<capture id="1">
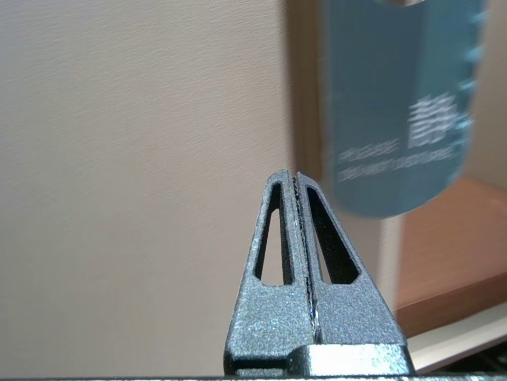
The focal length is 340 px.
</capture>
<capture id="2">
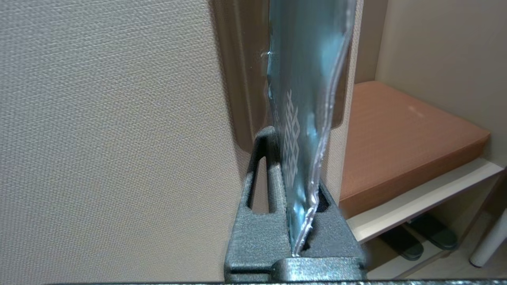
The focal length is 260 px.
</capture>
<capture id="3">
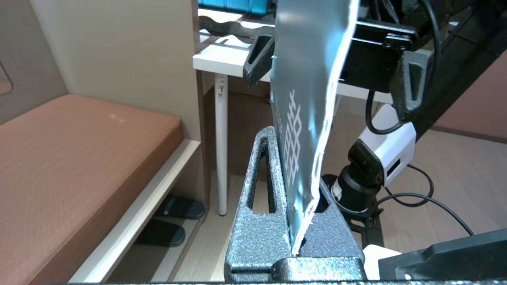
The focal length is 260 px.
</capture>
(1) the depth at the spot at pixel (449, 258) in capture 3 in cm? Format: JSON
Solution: {"estimate_cm": 19.8}
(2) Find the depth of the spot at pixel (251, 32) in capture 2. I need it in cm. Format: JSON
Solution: {"estimate_cm": 12.7}
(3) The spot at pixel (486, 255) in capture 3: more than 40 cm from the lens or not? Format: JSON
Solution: {"estimate": false}
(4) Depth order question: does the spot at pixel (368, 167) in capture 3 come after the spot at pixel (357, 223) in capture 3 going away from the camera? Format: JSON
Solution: {"estimate": false}
